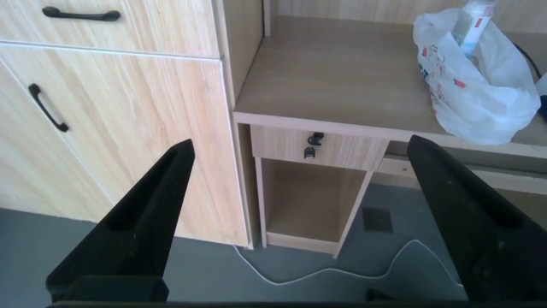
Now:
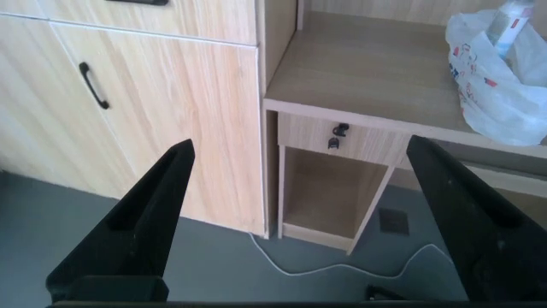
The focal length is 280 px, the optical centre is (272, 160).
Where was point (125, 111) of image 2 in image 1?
[86, 133]
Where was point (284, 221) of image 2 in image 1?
[267, 230]
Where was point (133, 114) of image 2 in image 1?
[96, 135]
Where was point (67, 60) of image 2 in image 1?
[15, 82]
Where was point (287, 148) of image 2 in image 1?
[263, 160]
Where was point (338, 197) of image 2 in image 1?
[320, 201]
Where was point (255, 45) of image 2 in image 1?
[219, 58]
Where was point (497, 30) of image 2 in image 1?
[461, 29]
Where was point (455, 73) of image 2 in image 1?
[425, 73]
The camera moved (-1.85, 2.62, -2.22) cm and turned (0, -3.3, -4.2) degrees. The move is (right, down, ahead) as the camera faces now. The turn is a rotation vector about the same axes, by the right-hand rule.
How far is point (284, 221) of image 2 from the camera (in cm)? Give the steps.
Same point in image 1: (267, 230)
Lens distortion: small
With the camera's turn undone = (267, 230) rotated by (0, 3.3, 4.2) degrees = (278, 230)
Shift in y = 230 − 221 = 9 px, too small to triangulate
Depth ≈ 95.0 cm
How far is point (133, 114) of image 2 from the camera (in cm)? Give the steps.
Same point in image 1: (96, 135)
Lens distortion: small
With the camera's turn undone = (96, 135) rotated by (0, 3.3, 4.2) degrees = (120, 124)
Shift in x = 120 − 133 = -13 px
Pixels from centre = 120 − 272 = -152 px
Depth = (focal length × move right − pixels from centre × move ahead) / shift = (280 × (-1.85) − (-152) × (-2.22)) / (-13) = (-518 − 337.44) / (-13) = -855.44 / (-13) = 65.8 cm
